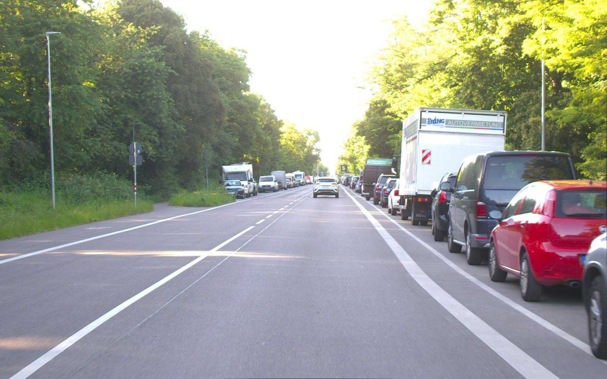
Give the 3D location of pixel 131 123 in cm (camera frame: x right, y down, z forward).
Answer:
(-1125, -406, 7165)

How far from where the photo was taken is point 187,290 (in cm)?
1437

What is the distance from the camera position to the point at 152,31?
6827 centimetres

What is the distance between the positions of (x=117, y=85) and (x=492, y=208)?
2105 inches

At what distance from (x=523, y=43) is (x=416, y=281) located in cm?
3188

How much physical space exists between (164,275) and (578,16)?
92.6ft

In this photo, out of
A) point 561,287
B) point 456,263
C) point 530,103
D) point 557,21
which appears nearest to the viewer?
point 561,287

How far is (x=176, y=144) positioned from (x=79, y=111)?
64.1 ft

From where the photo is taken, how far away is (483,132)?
3138cm

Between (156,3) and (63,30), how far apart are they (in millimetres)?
23112

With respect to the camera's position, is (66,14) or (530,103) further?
(66,14)

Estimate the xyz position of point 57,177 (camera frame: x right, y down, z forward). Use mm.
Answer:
(-13044, -425, 57851)

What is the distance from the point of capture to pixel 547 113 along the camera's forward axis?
44574mm

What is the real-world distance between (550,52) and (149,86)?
37856 mm

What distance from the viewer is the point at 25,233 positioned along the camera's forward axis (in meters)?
29.5

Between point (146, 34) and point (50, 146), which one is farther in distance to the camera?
point (146, 34)

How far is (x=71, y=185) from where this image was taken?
2263 inches

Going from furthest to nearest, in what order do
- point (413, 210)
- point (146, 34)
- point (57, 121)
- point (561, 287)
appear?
point (146, 34) → point (57, 121) → point (413, 210) → point (561, 287)

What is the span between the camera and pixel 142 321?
11.2m

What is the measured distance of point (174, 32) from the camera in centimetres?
7830

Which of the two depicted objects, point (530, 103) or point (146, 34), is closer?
point (530, 103)

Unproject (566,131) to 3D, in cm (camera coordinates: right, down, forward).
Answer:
(1071, -219, 4384)

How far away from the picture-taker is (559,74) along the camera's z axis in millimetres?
46125
